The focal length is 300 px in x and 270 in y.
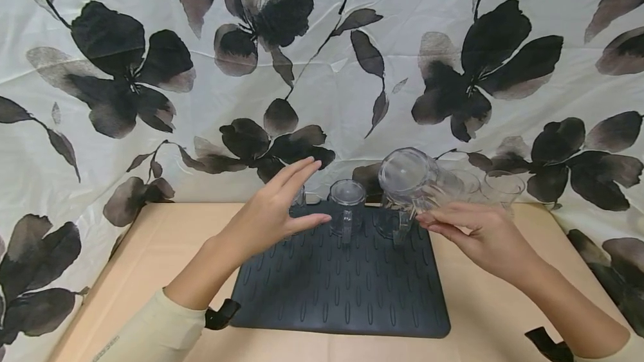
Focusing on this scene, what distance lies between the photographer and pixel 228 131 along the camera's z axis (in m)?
0.567

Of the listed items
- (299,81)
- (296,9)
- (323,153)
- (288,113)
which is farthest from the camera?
(323,153)

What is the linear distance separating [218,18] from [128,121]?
27.9 cm

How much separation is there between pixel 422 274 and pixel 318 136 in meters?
0.374

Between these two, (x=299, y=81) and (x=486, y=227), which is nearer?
(x=486, y=227)

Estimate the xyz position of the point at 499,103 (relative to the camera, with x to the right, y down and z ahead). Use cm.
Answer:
(32.1, -15.6, 53.6)

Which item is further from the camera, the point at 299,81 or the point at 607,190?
the point at 607,190

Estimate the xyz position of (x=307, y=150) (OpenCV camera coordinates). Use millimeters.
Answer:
(-31, -73, 639)

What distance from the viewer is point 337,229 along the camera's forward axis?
2.259ft

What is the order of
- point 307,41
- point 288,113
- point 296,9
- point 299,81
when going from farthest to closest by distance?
1. point 288,113
2. point 299,81
3. point 307,41
4. point 296,9

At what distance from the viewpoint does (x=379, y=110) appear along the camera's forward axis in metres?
0.552

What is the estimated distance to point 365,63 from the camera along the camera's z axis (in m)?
0.490

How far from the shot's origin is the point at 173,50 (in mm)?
502

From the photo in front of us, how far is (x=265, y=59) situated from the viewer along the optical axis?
45.1 centimetres

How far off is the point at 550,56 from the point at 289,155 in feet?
1.639

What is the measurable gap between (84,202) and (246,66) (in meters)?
0.400

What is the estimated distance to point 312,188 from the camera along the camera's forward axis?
28.02 inches

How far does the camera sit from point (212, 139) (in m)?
0.582

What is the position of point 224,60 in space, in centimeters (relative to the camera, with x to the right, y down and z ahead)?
(-15.4, -21.0, 46.7)

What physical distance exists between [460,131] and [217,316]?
54.5cm

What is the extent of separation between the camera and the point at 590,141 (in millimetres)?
581

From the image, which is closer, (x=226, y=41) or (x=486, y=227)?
(x=486, y=227)

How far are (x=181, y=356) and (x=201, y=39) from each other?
48.8 centimetres
